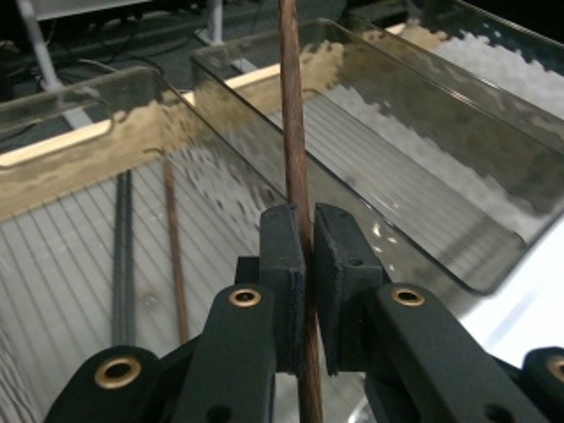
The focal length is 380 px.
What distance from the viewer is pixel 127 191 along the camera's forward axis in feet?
0.945

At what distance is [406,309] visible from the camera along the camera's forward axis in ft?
0.225

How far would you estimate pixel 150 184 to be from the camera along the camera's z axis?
0.296m

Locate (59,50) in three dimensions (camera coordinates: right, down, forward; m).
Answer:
(-0.927, -0.671, 1.545)

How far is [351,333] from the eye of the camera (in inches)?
3.18

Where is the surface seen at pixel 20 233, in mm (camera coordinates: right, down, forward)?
(-179, 15, 253)

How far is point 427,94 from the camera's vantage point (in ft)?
1.078

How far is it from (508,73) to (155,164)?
0.401 metres

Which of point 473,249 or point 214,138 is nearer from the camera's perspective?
point 214,138

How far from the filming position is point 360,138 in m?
0.371

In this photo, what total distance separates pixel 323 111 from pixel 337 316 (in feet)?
1.103

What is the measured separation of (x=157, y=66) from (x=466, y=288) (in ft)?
5.433

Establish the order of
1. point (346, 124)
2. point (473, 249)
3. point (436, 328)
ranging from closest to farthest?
point (436, 328), point (473, 249), point (346, 124)

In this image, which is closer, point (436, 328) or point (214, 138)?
point (436, 328)

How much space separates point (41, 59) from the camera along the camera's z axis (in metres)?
1.288

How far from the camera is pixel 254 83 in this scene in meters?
0.358

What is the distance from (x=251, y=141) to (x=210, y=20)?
5.399 feet
